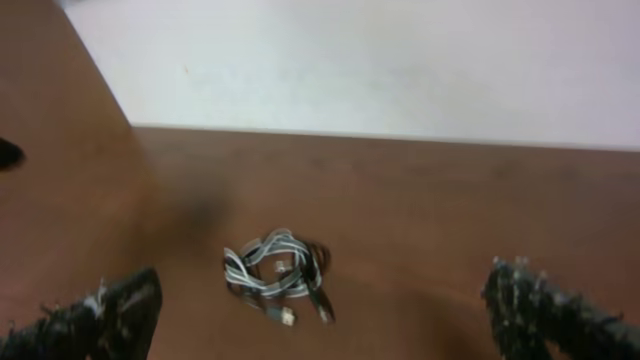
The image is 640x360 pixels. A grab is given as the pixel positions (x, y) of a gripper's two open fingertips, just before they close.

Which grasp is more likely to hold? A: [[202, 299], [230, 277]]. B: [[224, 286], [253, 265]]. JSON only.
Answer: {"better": "B", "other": "finger_hits_object"}

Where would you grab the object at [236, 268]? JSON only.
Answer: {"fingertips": [[223, 283], [250, 263]]}

